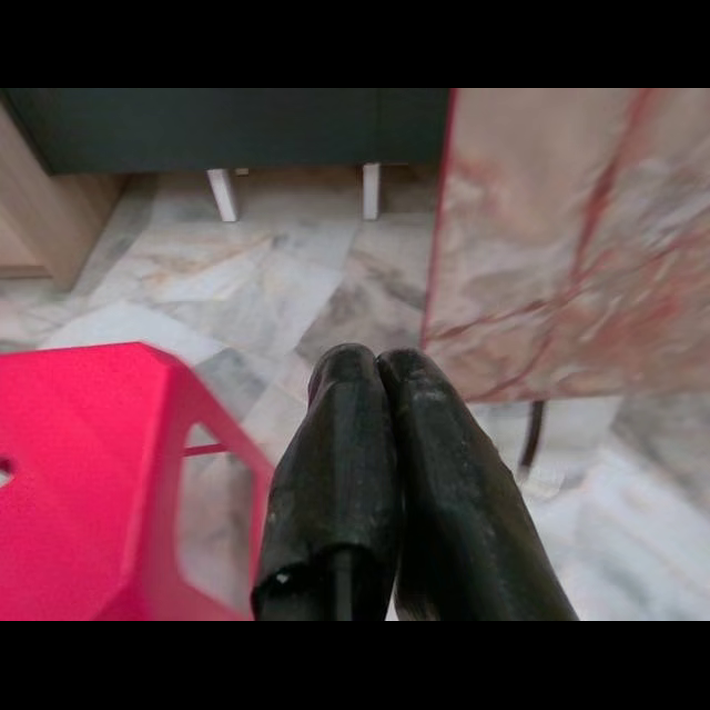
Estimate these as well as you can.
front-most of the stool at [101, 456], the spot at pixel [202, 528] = The stool at [101, 456].
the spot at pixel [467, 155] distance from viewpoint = 36 centimetres.
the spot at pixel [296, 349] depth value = 102 centimetres.
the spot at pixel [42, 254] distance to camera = 104 centimetres.
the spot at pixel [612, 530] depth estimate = 76 centimetres.
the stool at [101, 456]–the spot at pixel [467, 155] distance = 40 centimetres.
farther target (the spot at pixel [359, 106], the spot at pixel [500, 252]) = The spot at pixel [359, 106].
